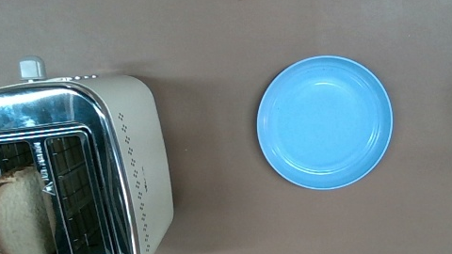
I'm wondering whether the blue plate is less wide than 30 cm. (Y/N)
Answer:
Y.
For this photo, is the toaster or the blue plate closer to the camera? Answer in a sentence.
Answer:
The toaster is closer to the camera.
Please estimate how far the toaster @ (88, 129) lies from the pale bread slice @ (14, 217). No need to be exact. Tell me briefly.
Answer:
Just about 11 cm.
